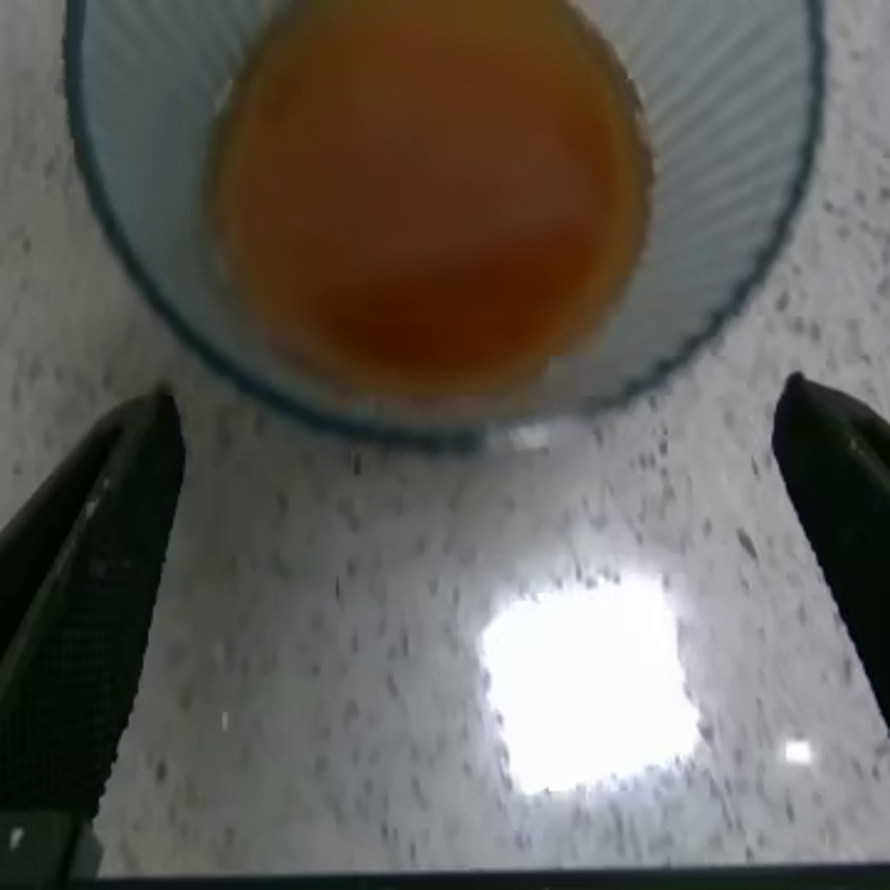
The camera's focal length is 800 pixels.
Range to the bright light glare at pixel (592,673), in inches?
7.9 in
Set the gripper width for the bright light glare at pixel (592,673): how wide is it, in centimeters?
5.0 cm
